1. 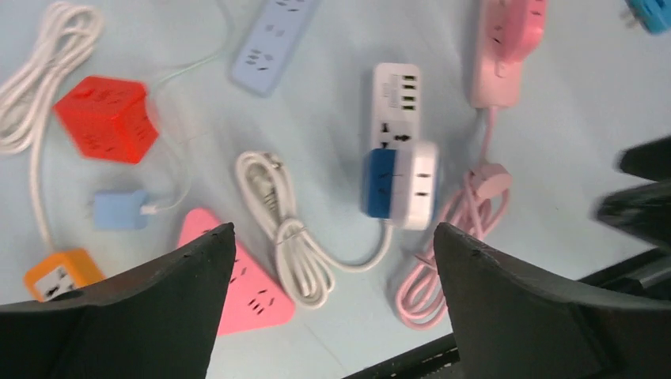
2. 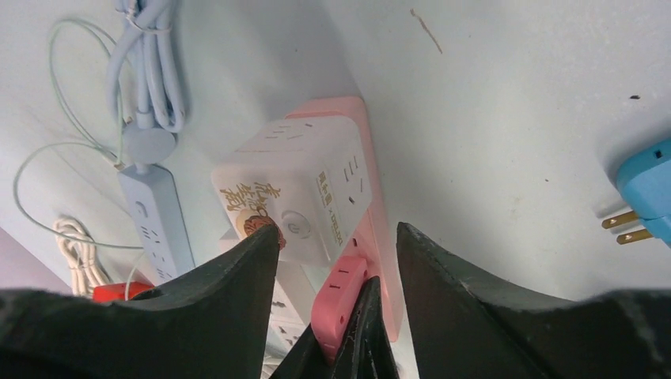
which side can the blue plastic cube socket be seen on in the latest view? right
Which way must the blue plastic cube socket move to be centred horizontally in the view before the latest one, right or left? right
